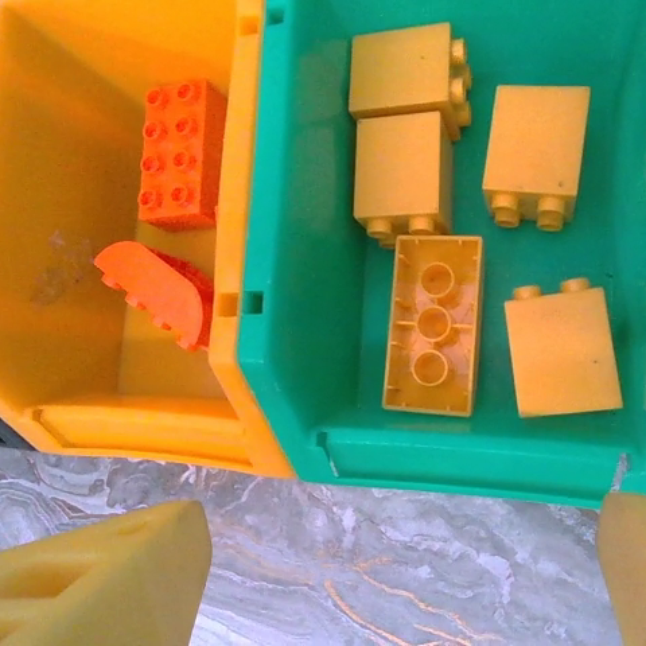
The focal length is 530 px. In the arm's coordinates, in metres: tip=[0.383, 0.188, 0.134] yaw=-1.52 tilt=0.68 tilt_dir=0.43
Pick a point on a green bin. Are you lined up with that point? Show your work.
Green bin: at (462, 459)
Where the gripper would land if lowered straight down: (472, 477)
Gap right in the image ≈ -0.003 m
Gap up in the image ≈ 0.005 m
Image right, in the arm's axes = (cos(yaw), sin(yaw)) = (cos(-1.52), sin(-1.52)) = (0.051, -0.999)
Image up, in the arm's axes = (-sin(yaw), cos(yaw)) = (0.999, 0.051)
Move = gap right · image right + gap up · image up = -0.003 · (0.051, -0.999) + 0.005 · (0.999, 0.051) = (0.005, 0.003) m
Goal = tip + move = (0.383, 0.188) + (0.005, 0.003) = (0.388, 0.191) m
Length of the move = √(0.005² + 0.003²) = 0.006 m
Lined up (within 0.02 m)? 0.006 < 0.02, so yes
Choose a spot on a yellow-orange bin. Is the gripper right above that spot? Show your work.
Yellow-orange bin: at (113, 416)
Where the gripper would land if lowered straight down: (472, 477)
Gap right in the image ≈ -0.133 m
Gap up in the image ≈ 0.022 m
Image right, in the arm's axes = (cos(yaw), sin(yaw)) = (cos(-1.52), sin(-1.52)) = (0.051, -0.999)
Image up, in the arm's axes = (-sin(yaw), cos(yaw)) = (0.999, 0.051)
Move = gap right · image right + gap up · image up = -0.133 · (0.051, -0.999) + 0.022 · (0.999, 0.051) = (0.015, 0.134) m
Goal = tip + move = (0.383, 0.188) + (0.015, 0.134) = (0.398, 0.322) m
Length of the move = √(0.015² + 0.134²) = 0.135 m
Lined up (within 0.02 m)? 0.135 ≥ 0.02, so no
